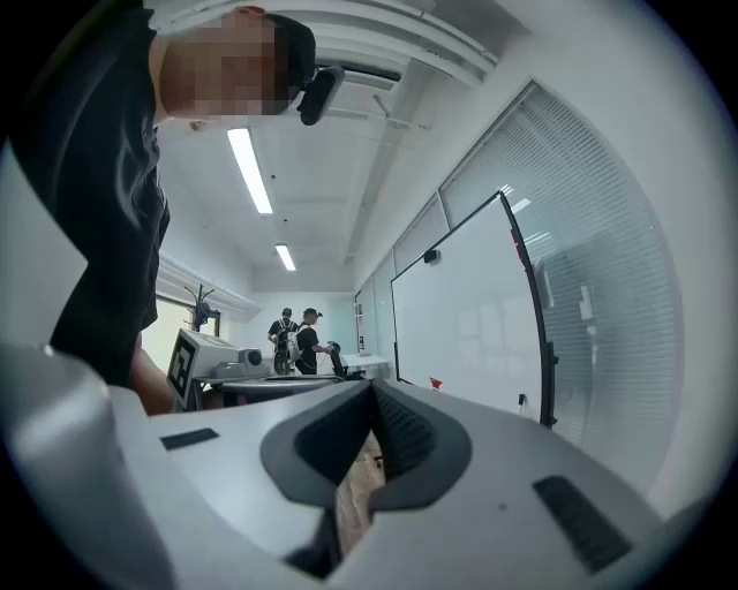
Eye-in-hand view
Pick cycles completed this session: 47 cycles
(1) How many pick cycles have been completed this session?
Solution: 47 cycles
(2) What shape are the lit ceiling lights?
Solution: They are long, narrow rectangles.
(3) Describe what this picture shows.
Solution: A gripper with dark jaws is seen up close in a white room with a whiteboard, a person in black leaning in at the left, and two more people in the background.
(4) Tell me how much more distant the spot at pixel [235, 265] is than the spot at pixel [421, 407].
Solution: about 3.50 m
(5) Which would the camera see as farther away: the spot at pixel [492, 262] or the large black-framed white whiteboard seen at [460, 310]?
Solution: the large black-framed white whiteboard seen at [460, 310]
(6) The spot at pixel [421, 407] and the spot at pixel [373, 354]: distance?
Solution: about 3.74 m
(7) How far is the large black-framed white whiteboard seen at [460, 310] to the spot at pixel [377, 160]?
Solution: about 2.43 m
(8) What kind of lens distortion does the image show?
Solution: It shows a wide fisheye distortion, with curved lines and dark, rounded corners.
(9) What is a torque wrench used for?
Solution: It is used to tighten a bolt or nut to a specific torque.
